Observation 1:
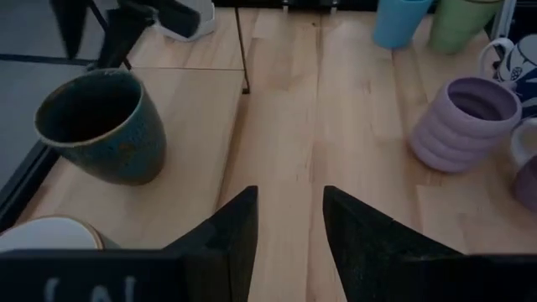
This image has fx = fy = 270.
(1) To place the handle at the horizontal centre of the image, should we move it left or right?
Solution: Left.
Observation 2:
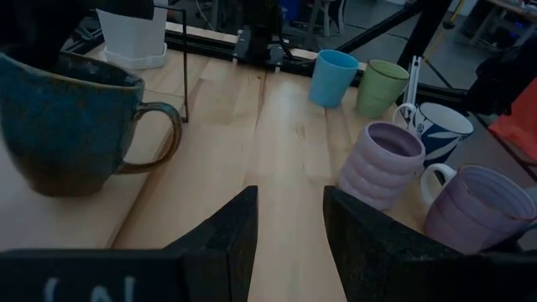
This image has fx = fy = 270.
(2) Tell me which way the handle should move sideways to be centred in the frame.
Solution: Right.
